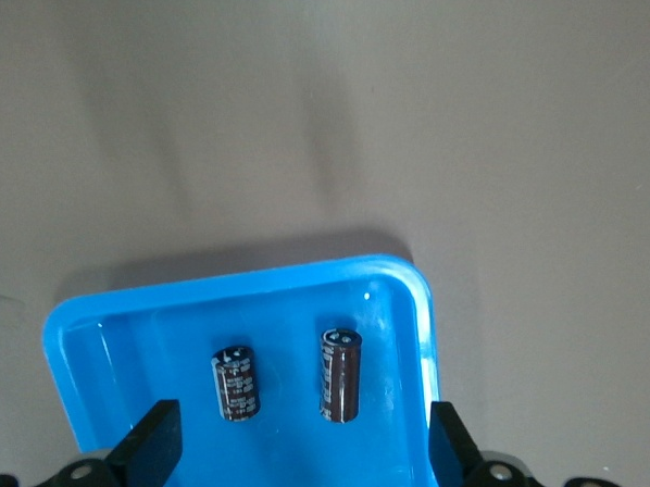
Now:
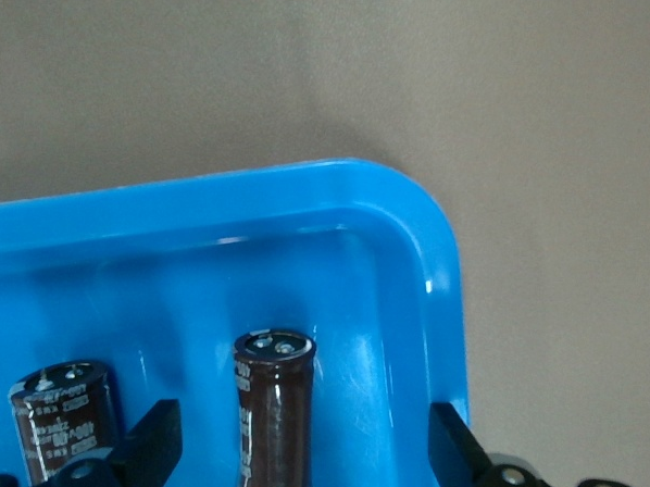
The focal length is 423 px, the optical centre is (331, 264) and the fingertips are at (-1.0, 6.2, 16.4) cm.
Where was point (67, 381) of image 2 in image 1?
[236, 356]
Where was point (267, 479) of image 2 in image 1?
[338, 403]
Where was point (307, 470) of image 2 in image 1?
[356, 399]
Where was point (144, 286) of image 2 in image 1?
[267, 310]
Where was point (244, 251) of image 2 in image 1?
[321, 291]
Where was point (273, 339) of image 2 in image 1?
[339, 334]
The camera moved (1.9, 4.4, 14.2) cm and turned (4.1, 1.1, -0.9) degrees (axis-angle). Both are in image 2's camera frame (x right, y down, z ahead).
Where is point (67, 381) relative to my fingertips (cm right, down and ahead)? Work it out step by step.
Same point in image 1: (236, 356)
Lens distortion: small
With the camera's turn undone = (236, 356) rotated by (-4.1, -1.1, 0.9) degrees = (224, 387)
Disparity in x = 224 - 67 = 157 px
Pixels from centre = 224 - 331 = -107 px
Depth = (focal length · move right - pixels from centre · move ahead) / disparity = (423 · 1.9 - (-107) · 14.2) / 157 = (803.7 - (-1519.4)) / 157 = 2323.1 / 157 = 14.8 cm
Right of the camera = (x - centre x) · depth / focal length = (67 - 331) · 14.8 / 423 = -9.2 cm
Down from the camera = (y - centre y) · depth / focal length = (381 - 264) · 14.8 / 423 = 4.1 cm
From the fingertips = (right, down, depth) - fingertips = (-9.2, 4.1, 14.8) - (-1.0, 6.2, 16.4) = (-8.2, -2.1, -1.6) cm
Between the fingers? no
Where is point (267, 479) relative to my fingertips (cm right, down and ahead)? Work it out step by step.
Same point in image 1: (338, 403)
Lens distortion: small
With the camera's turn undone = (338, 403) rotated by (-4.1, -1.1, 0.9) degrees = (327, 437)
Disparity in x = 327 - 267 = 60 px
Pixels from centre = 327 - 331 = -4 px
Depth = (focal length · move right - pixels from centre · move ahead) / disparity = (423 · 1.9 - (-4) · 14.2) / 60 = (803.7 - (-56.8)) / 60 = 860.5 / 60 = 14.3 cm
Right of the camera = (x - centre x) · depth / focal length = (267 - 331) · 14.3 / 423 = -2.2 cm
Down from the camera = (y - centre y) · depth / focal length = (479 - 264) · 14.3 / 423 = 7.3 cm
From the fingertips = (right, down, depth) - fingertips = (-2.2, 7.3, 14.3) - (-1.0, 6.2, 16.4) = (-1.2, 1.1, -2.1) cm
Between the fingers? yes
